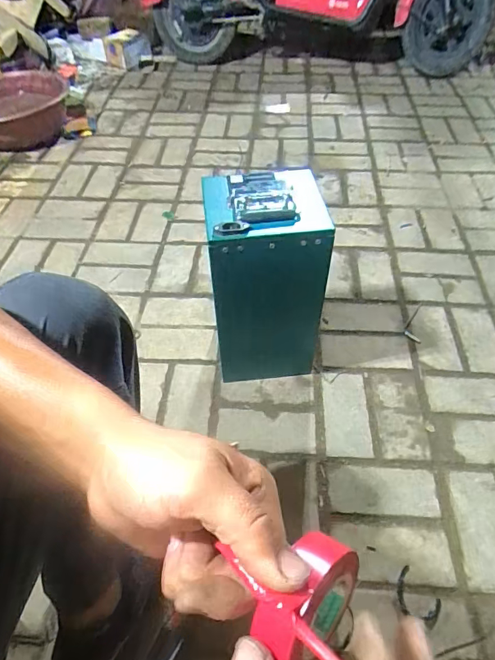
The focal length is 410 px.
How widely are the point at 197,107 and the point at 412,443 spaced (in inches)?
57.27

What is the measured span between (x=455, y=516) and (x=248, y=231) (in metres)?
0.54

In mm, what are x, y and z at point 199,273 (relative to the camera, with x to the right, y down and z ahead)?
(-117, -133, 1032)

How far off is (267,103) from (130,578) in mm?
1659

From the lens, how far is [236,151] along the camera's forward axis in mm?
1417

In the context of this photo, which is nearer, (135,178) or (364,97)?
(135,178)

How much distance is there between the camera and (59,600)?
42.9cm

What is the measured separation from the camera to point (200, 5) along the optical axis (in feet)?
6.16

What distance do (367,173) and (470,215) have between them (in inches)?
13.14

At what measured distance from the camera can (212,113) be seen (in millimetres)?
1648

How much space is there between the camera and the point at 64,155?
1433 millimetres

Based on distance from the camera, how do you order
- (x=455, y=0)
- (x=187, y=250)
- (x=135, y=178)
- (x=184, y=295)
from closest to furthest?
(x=184, y=295) < (x=187, y=250) < (x=135, y=178) < (x=455, y=0)

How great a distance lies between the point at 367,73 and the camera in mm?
1916

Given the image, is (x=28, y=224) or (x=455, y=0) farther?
(x=455, y=0)

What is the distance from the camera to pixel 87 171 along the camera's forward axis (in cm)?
137.8

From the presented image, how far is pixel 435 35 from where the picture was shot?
5.825ft

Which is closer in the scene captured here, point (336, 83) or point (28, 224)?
point (28, 224)

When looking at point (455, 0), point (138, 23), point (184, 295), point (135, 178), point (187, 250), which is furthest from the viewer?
point (138, 23)

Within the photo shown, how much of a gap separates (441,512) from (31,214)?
4.161ft

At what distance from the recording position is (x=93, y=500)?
0.20 metres

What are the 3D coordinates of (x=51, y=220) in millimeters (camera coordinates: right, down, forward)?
(-558, -305, 1217)

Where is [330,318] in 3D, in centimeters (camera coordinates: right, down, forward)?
(18.6, -2.2, 92.7)

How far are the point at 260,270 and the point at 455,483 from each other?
0.48 meters
